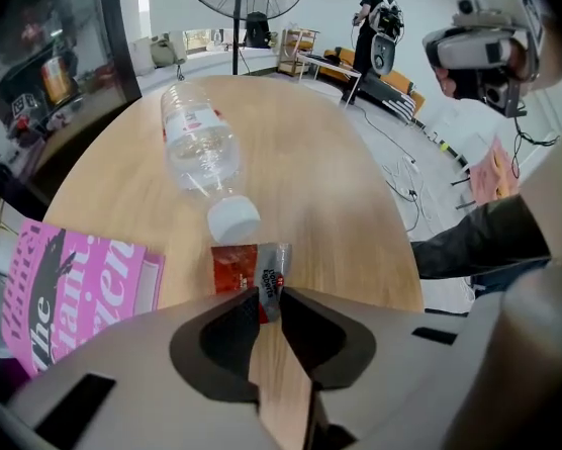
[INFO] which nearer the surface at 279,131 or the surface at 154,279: the surface at 154,279
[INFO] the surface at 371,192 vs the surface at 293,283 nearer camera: the surface at 293,283
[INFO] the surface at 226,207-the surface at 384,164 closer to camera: the surface at 226,207
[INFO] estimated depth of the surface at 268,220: 136 millimeters
